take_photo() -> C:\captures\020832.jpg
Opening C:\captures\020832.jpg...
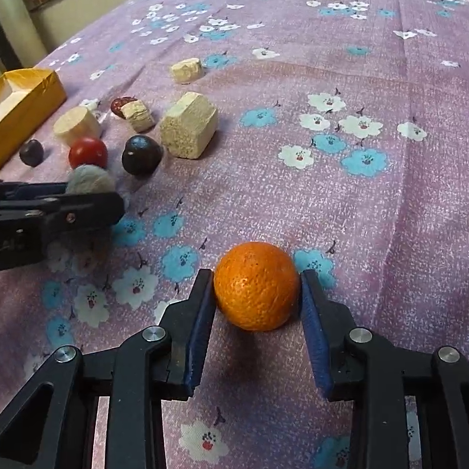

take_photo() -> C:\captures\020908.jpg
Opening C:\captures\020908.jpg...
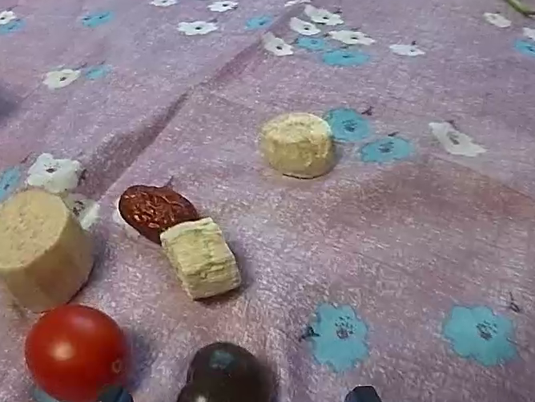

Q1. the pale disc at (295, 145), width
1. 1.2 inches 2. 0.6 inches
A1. 1. 1.2 inches

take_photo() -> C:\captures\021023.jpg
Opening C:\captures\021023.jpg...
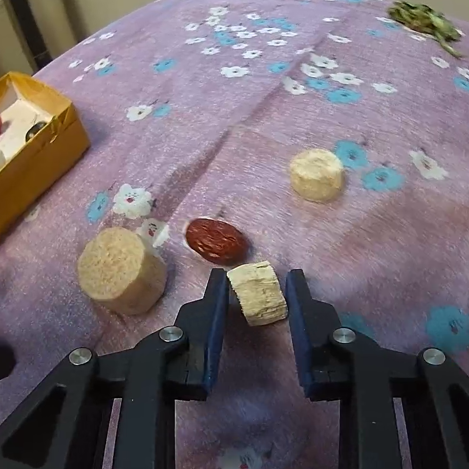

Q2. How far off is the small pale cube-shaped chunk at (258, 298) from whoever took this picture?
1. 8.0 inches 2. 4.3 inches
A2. 2. 4.3 inches

